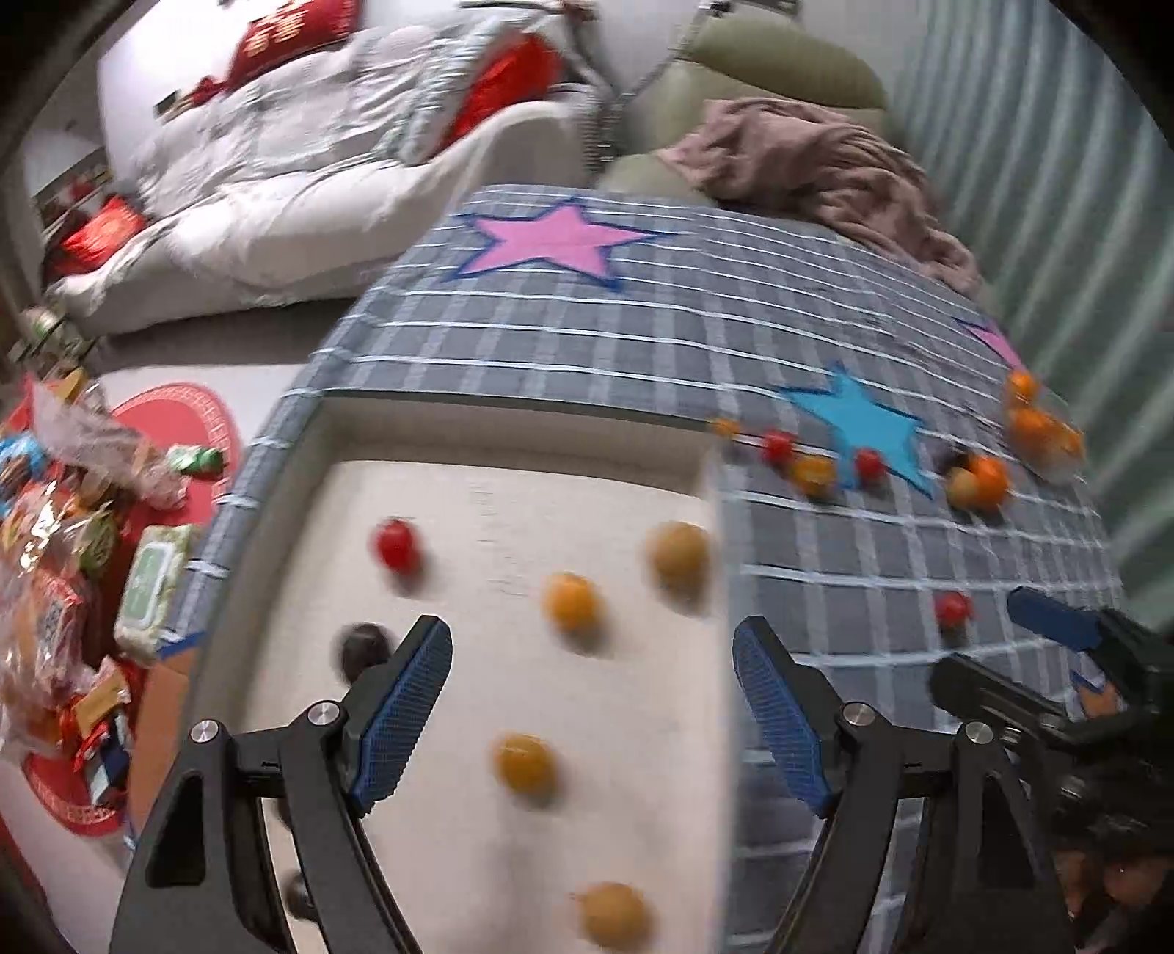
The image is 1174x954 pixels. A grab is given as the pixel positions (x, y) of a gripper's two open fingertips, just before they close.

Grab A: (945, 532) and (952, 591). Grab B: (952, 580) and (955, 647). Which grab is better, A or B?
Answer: B

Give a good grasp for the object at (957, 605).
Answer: [[940, 581], [966, 641]]

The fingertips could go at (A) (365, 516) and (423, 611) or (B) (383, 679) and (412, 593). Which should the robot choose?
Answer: A

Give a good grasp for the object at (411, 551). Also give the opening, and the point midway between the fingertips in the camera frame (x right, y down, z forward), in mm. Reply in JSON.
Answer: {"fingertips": [[364, 578], [440, 528]], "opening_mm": 42, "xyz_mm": [-84, 23, 189]}

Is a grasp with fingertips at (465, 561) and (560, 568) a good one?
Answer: No

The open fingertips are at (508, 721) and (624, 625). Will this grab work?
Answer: No

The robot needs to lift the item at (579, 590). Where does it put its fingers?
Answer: [[522, 605], [623, 614]]

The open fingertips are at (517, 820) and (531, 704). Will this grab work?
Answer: Yes

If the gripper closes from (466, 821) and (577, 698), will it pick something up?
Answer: Yes

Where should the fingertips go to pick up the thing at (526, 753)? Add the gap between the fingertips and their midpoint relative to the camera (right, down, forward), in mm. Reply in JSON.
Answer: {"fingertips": [[517, 815], [534, 710]], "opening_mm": 41, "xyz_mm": [-24, 95, 145]}

